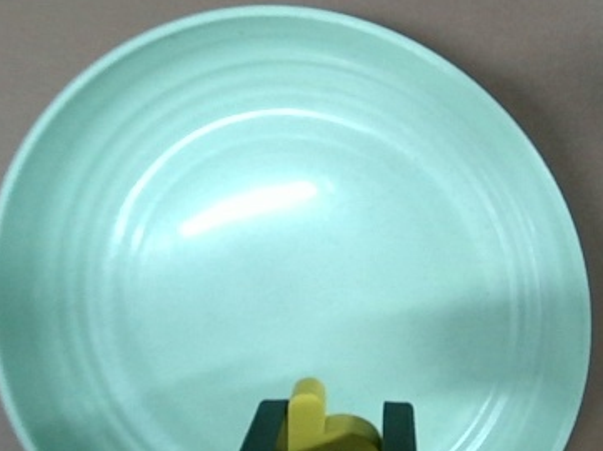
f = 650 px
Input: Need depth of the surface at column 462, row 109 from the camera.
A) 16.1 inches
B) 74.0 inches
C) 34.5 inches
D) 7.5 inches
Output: D
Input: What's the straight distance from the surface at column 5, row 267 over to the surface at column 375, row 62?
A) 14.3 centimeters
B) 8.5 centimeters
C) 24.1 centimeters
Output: A
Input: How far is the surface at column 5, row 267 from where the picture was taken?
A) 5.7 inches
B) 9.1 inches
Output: B
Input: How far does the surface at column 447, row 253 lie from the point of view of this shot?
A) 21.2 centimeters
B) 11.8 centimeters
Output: A
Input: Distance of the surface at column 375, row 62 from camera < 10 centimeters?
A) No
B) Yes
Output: A
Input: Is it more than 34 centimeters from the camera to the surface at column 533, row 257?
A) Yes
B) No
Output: B
